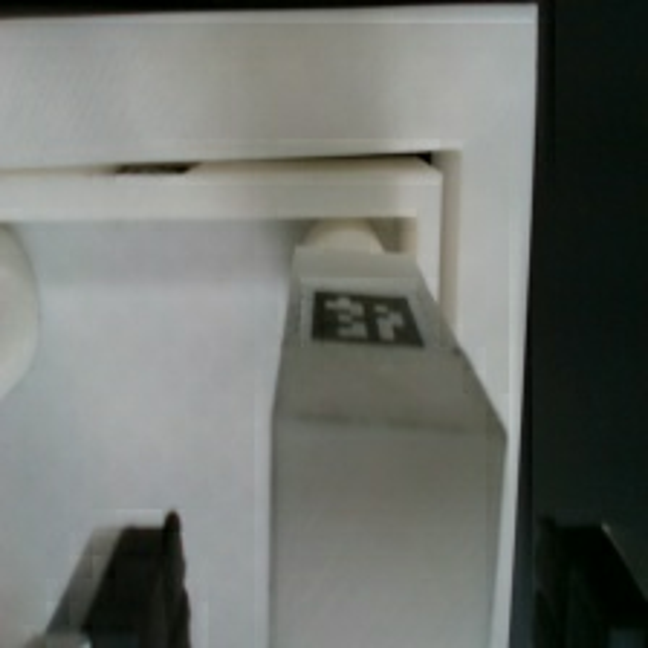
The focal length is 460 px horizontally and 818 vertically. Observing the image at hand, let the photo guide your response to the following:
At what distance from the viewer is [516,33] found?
0.393 ft

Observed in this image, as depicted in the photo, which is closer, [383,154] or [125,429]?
[383,154]

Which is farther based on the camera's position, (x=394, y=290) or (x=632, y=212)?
(x=632, y=212)

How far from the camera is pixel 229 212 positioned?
0.409 ft

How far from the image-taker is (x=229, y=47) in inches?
4.63

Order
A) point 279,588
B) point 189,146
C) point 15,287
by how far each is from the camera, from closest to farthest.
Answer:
point 279,588, point 189,146, point 15,287

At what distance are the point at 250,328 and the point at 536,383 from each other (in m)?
0.103

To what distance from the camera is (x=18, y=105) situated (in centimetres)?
11.9

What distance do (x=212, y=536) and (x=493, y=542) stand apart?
0.125m

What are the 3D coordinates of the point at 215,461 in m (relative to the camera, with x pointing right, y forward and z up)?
(-0.040, 0.161, -0.028)

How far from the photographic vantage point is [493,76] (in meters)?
0.122

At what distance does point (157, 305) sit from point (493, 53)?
11.1 cm

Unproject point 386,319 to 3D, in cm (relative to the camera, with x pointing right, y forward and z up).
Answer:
(1.1, 8.6, 0.0)

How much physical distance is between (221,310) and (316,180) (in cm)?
4.8

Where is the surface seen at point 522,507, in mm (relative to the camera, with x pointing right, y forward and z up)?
(72, 172, -40)

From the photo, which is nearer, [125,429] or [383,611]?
[383,611]

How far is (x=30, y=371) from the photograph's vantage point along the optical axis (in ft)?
0.501

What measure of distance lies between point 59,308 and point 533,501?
0.563 feet

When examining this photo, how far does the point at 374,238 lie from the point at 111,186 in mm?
73

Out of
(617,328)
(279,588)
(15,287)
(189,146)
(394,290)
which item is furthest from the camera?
(617,328)

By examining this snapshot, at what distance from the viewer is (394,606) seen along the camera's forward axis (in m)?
0.062

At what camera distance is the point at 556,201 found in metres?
0.156

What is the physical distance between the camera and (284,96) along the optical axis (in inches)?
4.73
